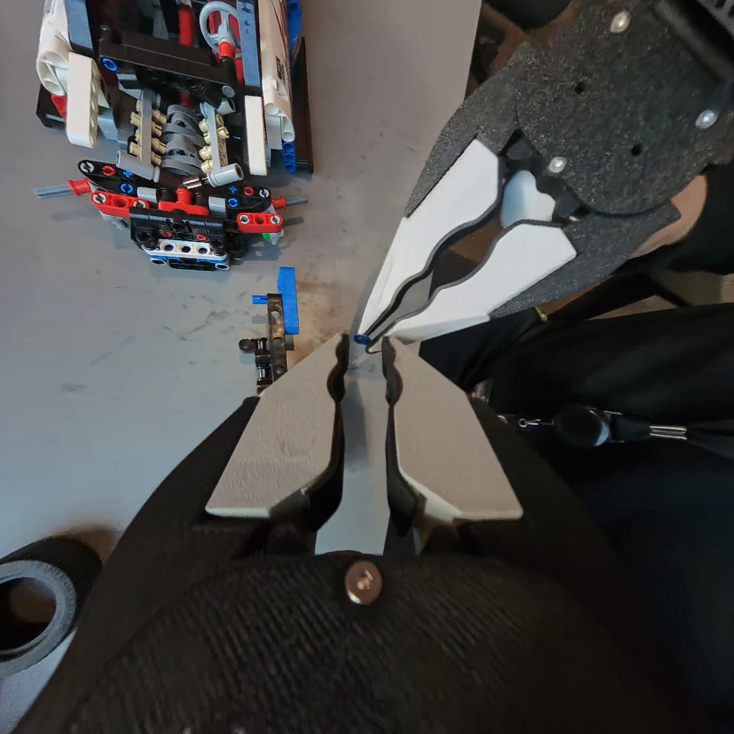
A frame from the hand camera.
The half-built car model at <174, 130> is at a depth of 16 cm.
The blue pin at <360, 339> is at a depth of 16 cm.
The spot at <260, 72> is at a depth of 16 cm.
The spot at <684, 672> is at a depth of 16 cm.
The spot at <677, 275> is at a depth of 33 cm.
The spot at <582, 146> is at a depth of 11 cm.
